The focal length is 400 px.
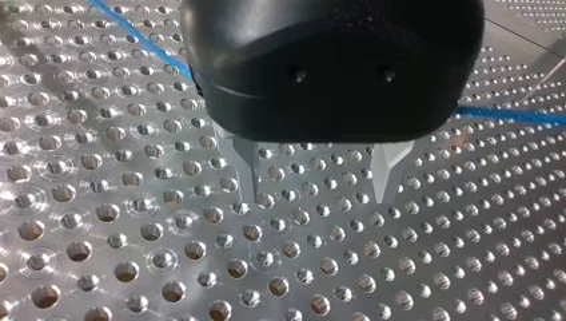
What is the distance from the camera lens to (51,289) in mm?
150

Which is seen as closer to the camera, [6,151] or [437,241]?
[6,151]

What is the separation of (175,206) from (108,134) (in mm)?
52

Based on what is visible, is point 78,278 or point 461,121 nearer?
point 78,278

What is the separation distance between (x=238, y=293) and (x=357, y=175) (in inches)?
4.05

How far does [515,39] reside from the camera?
448 millimetres

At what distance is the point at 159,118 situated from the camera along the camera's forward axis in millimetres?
215

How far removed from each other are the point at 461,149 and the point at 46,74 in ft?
0.858

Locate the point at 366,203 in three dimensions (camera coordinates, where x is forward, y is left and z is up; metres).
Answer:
(0.227, -0.044, -0.017)

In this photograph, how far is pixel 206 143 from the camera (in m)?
0.217

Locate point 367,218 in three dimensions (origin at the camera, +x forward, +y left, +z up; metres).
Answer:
(0.221, -0.044, -0.025)

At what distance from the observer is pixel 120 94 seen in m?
0.216

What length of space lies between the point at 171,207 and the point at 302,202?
0.067 metres

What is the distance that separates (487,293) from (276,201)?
0.123 metres

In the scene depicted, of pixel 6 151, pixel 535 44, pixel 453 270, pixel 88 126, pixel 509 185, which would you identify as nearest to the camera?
pixel 6 151

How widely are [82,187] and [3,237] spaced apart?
1.36 inches

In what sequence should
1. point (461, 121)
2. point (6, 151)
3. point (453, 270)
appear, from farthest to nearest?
point (461, 121)
point (453, 270)
point (6, 151)

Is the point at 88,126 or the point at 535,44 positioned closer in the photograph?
the point at 88,126

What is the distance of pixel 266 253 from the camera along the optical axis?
0.189m

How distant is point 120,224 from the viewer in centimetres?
17.4

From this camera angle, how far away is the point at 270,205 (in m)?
0.207

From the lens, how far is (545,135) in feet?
1.114

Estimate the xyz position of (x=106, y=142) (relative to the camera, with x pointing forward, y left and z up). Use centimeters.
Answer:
(19.6, 8.7, 1.5)
